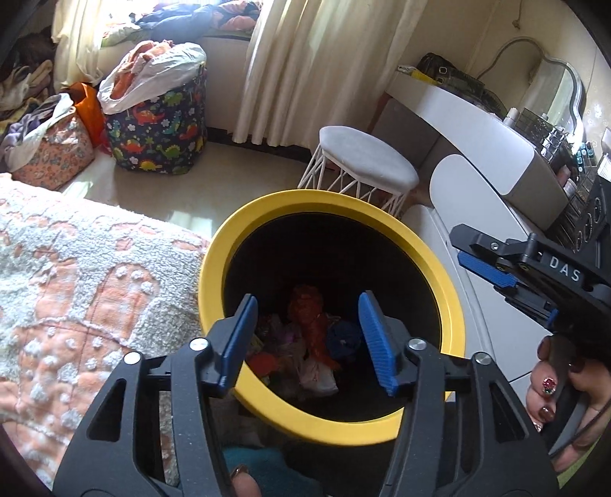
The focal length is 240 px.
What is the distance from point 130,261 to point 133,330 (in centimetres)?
6.5

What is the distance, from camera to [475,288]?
0.395 meters

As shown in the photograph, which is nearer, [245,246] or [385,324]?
[385,324]

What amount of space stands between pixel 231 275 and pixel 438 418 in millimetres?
184

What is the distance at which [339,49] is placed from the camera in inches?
30.99

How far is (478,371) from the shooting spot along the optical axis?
0.180ft

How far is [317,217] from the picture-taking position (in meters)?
0.285

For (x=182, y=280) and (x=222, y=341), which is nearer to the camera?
(x=222, y=341)

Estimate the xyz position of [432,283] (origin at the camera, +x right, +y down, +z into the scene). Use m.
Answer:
(0.154, 0.048, 0.252)

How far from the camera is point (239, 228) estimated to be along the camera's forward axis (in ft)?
0.694

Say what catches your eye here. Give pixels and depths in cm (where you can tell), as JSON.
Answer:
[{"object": "white dresser", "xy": [477, 133], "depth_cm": 42.7}, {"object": "blue wad", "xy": [343, 338], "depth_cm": 34.6}, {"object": "dinosaur-print laundry bag", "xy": [160, 126], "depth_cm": 73.1}, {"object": "white wire stool", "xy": [366, 168]}]

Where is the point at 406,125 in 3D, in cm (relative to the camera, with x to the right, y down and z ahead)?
(55.1, -64.2, 108.2)

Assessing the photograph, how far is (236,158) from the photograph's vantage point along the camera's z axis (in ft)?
3.876

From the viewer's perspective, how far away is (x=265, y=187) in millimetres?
1103

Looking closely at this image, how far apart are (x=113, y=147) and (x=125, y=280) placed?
42.68 inches

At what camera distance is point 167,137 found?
2.591 ft

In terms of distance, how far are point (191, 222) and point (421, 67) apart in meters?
1.308

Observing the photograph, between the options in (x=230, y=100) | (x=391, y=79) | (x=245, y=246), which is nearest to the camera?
(x=245, y=246)
